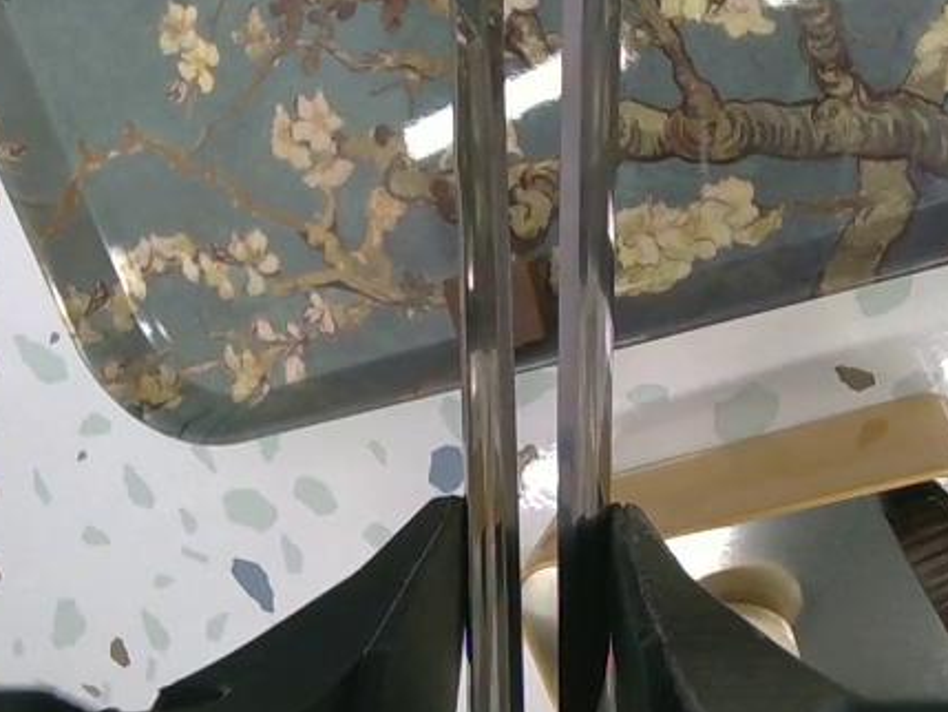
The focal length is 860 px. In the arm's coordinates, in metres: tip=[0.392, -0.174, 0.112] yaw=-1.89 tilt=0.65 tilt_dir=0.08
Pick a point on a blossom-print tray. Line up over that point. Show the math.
Blossom-print tray: at (891, 78)
Spot straight below the gripper: (647, 379)
Gap right in the image ~ 0.056 m
Gap up in the image ~ 0.078 m
Image right, in the arm's axes = (cos(yaw), sin(yaw)) = (cos(-1.89), sin(-1.89)) = (-0.314, -0.949)
Image up, in the arm's axes = (-sin(yaw), cos(yaw)) = (0.949, -0.314)
Move = gap right * image right + gap up * image up = 0.056 * (-0.314, -0.949) + 0.078 * (0.949, -0.314) = (0.056, -0.078) m
Goal = tip + move = (0.392, -0.174) + (0.056, -0.078) = (0.448, -0.252) m
Distance to move = sqrt(0.056**2 + (-0.078)**2) = 0.096 m
Lined up before the move (within 0.02 m)? 0.096 >= 0.02, so no
